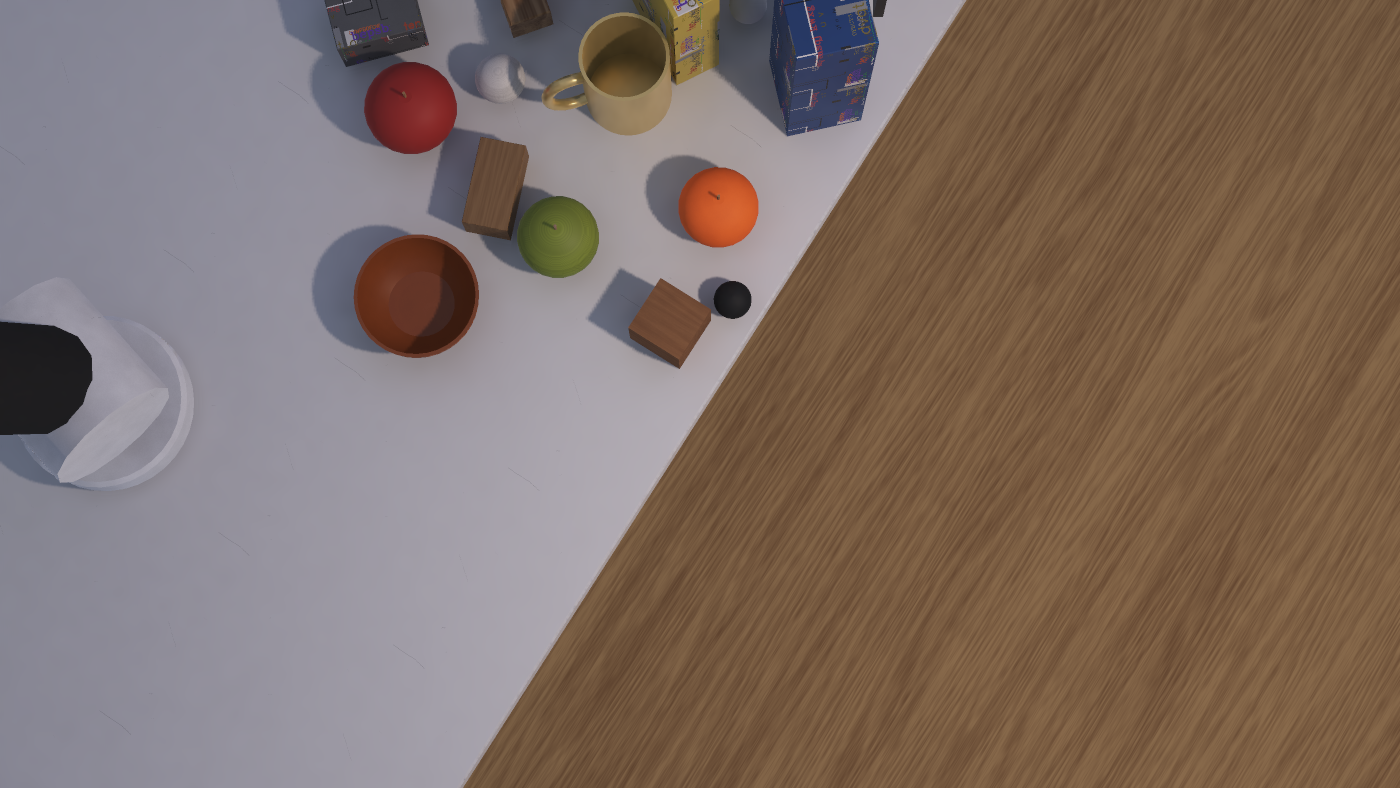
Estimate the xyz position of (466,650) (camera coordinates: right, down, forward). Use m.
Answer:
(-0.194, 0.213, 1.969)

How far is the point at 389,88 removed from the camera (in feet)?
6.468

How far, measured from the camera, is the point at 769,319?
271.1 centimetres

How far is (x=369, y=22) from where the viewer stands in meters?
2.000

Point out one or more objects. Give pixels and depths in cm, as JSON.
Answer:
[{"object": "bowl", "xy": [416, 296], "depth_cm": 201.1}]

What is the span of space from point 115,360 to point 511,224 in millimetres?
359

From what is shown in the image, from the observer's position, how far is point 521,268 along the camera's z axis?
2.019 m

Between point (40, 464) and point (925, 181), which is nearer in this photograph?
point (40, 464)

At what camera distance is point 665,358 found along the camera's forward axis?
1996 millimetres

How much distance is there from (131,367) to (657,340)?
1.388ft

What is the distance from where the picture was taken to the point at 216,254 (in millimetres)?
2022

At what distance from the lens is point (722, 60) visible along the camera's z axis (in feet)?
6.712

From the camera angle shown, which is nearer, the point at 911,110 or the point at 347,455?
the point at 347,455

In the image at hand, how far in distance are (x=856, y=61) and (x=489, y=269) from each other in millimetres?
376

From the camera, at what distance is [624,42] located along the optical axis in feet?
6.598

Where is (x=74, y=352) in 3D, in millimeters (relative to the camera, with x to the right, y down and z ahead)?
(-472, -31, 1794)

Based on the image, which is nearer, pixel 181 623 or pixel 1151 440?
pixel 181 623

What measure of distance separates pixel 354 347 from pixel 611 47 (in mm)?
335
